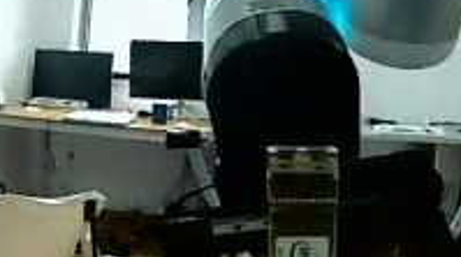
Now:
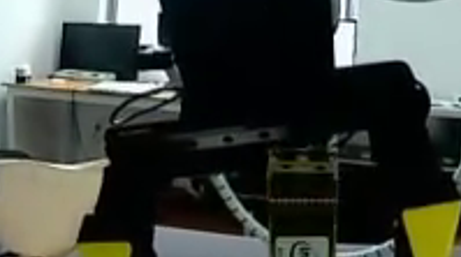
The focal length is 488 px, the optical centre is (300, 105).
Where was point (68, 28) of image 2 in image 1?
[40, 55]
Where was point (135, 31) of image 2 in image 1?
[107, 58]
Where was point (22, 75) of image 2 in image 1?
out of view
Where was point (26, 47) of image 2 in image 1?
out of view
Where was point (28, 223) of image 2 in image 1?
out of view
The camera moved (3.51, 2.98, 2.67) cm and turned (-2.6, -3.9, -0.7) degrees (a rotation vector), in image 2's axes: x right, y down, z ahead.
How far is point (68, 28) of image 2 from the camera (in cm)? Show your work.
Match in image 1: (40, 55)
Lens distortion: too large to triangulate
Depth by eye ≈ 298.4 cm
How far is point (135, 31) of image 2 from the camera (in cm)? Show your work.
Match in image 1: (107, 58)
Lens distortion: too large to triangulate
Depth by eye ≈ 294.5 cm
